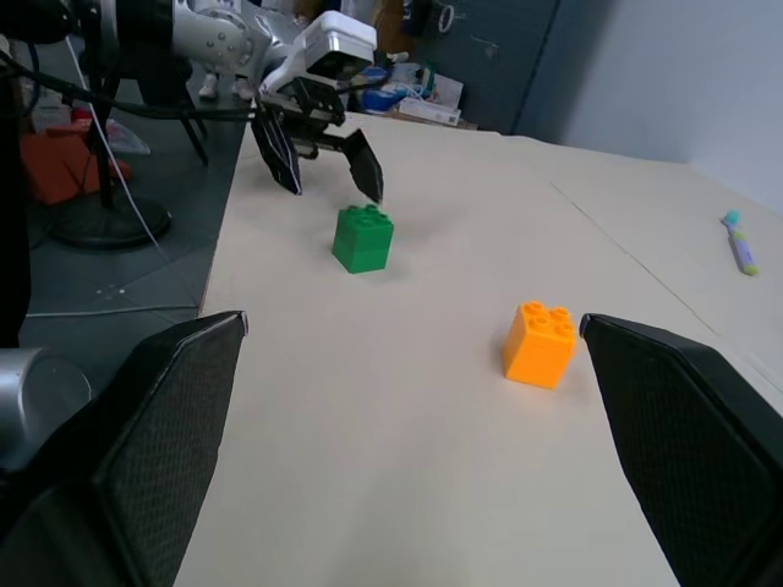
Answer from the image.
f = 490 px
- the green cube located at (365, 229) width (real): 4.0 centimeters
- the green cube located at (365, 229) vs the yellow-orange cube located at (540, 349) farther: the green cube
